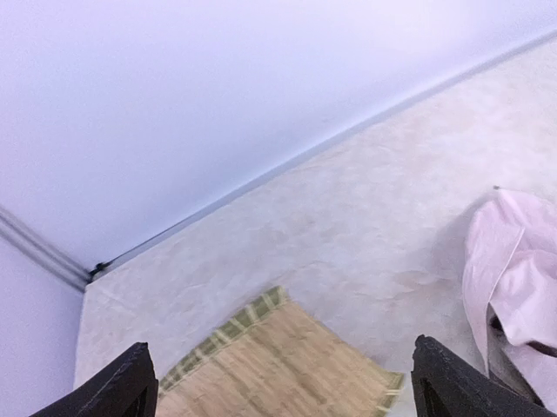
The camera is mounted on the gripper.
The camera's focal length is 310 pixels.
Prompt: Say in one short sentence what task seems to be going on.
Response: The gripper seems to be handling a cloth near a woven mat.

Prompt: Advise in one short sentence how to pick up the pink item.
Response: Pinch a raised fold of it gently between the gripper's fingers and lift slowly.

Prompt: distance from camera to the point at x=83, y=281? I need it in inches. A rough figure will do.
Response: About 18 inches from the camera.

Prompt: Which has more distance from the camera: the spot at x=513, y=278 or the point at x=291, y=311?
Response: That's the point at x=291, y=311.

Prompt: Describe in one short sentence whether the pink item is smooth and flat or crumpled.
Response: It is crumpled, with loose folds.

Prompt: So which is further, the point at x=23, y=202 or the spot at x=286, y=373?
Response: That's the point at x=23, y=202.

